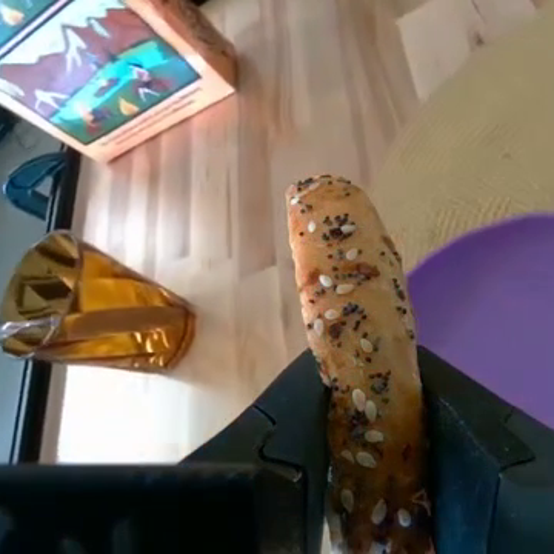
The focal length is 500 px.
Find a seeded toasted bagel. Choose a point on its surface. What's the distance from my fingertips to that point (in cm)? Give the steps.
Where the fingertips would meet: pixel (375, 368), depth ≈ 11.0 cm
Seeded toasted bagel: pixel (356, 310), depth ≈ 8.9 cm
Ahead = object depth − fingertip depth = 8.9 − 11.0 = -2.1 cm
Right of the fingertips ≈ -0.5 cm
Down from the fingertips ≈ -1.4 cm
Straight-line distance = √(ahead² + right² + down²) = √((-2.1)² + (-0.5)² + (-1.4)²) = 2.6 cm
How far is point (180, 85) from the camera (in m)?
0.468
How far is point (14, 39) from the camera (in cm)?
41.4
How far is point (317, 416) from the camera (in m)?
0.073
